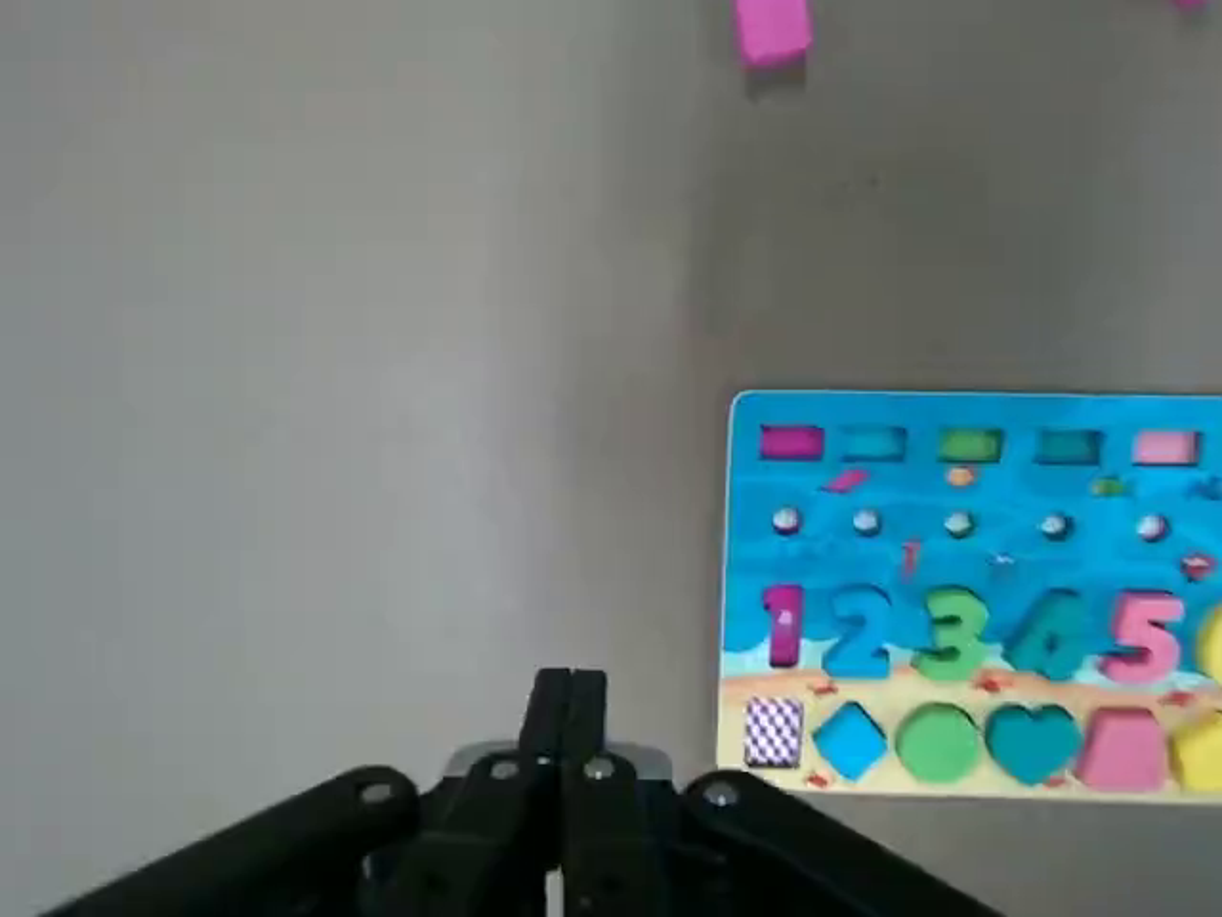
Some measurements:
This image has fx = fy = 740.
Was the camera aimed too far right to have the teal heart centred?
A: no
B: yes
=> A
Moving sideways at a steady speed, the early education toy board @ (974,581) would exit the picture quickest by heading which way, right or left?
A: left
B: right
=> B
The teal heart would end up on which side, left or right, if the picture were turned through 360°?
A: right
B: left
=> A
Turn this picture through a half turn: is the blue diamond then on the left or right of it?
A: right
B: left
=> B
